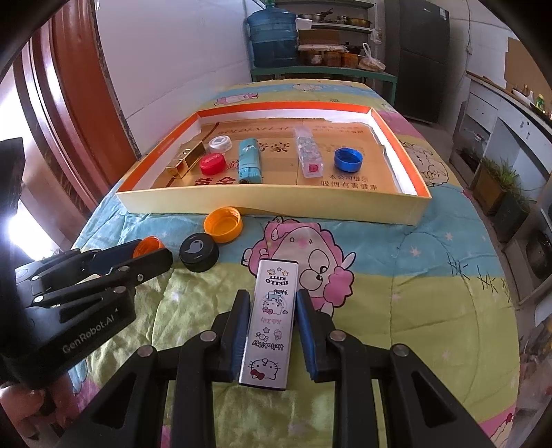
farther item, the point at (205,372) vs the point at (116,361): The point at (116,361).
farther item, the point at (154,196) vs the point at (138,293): The point at (154,196).
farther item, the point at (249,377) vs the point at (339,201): The point at (339,201).
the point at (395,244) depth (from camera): 14.6 cm.
